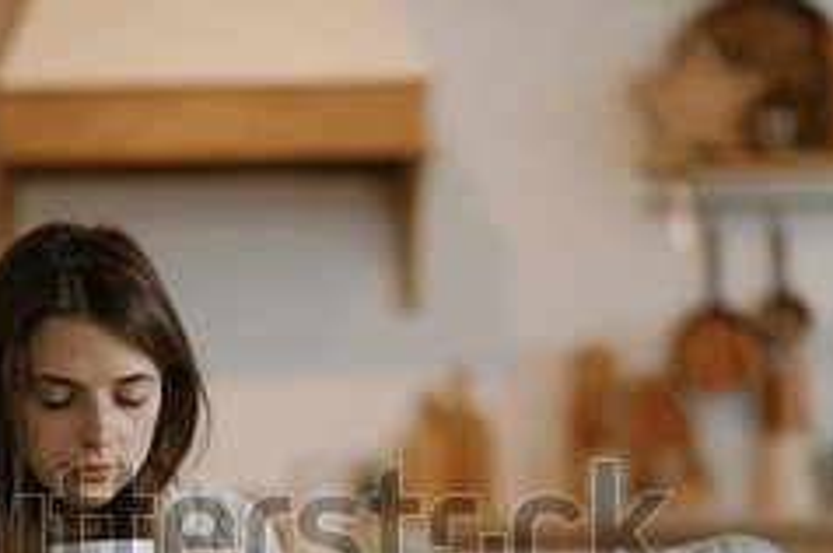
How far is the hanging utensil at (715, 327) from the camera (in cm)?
499.2
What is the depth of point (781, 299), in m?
5.016
